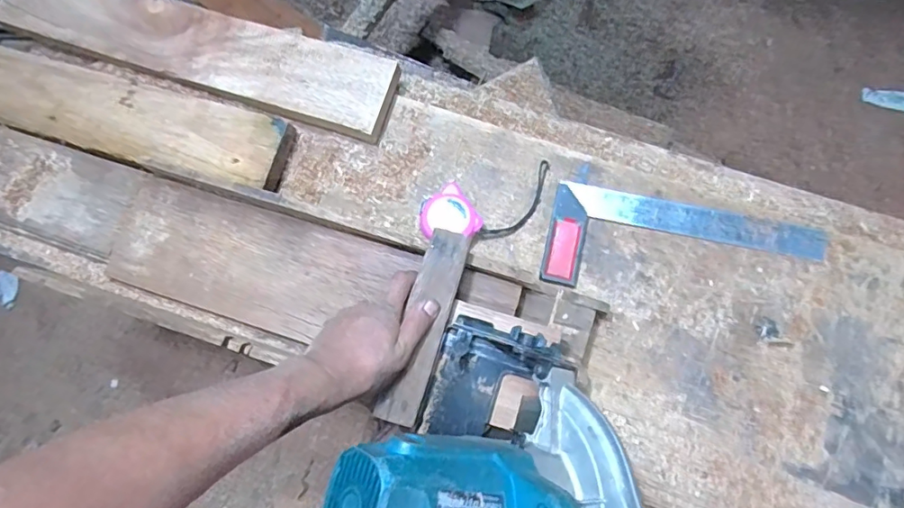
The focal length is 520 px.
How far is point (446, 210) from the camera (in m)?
0.602
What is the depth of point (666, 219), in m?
0.589
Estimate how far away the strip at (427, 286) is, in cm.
50.8
